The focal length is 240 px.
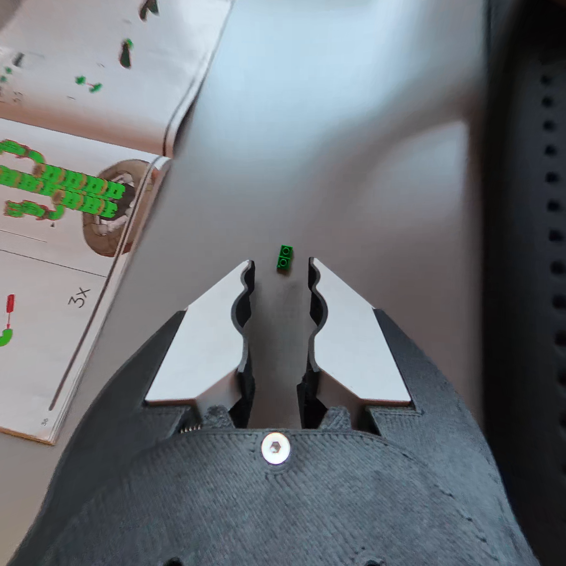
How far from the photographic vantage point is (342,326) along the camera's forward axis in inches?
3.37

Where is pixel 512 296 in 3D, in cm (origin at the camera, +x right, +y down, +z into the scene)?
(14.2, 0.8, 14.7)

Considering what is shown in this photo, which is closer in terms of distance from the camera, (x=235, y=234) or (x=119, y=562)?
(x=119, y=562)

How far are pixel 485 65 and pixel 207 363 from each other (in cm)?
32.8

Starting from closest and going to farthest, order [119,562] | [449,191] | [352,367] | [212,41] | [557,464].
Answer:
[119,562], [352,367], [557,464], [449,191], [212,41]

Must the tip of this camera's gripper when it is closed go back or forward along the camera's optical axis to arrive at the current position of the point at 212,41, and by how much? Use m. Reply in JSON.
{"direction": "forward", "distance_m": 0.055}

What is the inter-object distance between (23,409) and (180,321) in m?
0.136

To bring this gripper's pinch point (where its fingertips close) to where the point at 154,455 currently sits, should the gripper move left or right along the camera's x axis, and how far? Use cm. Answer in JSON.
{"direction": "left", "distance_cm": 2.6}

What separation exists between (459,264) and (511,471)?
0.396ft

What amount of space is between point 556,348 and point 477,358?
0.036m

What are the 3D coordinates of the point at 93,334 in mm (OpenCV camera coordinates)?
(-118, 32, 148)

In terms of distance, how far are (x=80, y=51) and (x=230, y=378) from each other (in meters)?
0.298

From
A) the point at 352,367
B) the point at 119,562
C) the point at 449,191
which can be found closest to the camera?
the point at 119,562

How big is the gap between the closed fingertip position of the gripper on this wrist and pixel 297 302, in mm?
29

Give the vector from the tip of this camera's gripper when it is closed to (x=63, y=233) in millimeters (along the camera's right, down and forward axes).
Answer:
(-148, -19, 8)

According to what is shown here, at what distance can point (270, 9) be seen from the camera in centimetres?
21.9

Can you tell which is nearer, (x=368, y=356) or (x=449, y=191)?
(x=368, y=356)

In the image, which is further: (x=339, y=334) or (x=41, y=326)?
(x=41, y=326)

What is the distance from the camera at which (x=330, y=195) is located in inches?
6.98

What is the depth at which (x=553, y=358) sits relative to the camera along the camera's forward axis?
132 millimetres

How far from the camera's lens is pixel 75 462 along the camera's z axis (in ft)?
0.170

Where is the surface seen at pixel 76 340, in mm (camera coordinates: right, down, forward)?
(-128, 35, 147)

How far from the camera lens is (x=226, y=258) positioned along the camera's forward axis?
163 mm

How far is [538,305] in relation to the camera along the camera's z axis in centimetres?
14.0

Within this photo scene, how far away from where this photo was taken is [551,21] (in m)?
0.195

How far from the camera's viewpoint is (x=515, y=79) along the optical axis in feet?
0.602

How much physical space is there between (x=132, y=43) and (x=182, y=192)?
6.00 inches
